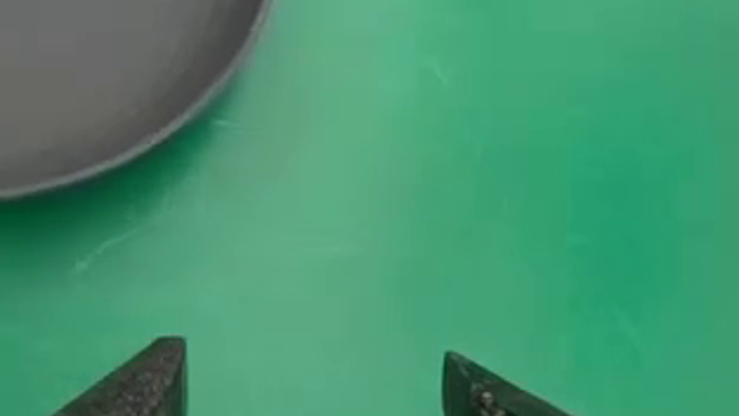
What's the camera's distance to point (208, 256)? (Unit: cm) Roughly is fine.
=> Somewhere near 22 centimetres.
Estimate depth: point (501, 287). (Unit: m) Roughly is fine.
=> Looks like 0.25 metres.
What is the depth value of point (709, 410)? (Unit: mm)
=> 255 millimetres from the camera.
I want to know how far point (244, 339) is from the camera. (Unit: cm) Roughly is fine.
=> I'd say 21 centimetres.
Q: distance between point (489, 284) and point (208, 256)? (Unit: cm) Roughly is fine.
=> They're about 9 centimetres apart.
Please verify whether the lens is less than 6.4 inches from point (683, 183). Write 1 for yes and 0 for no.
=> 0
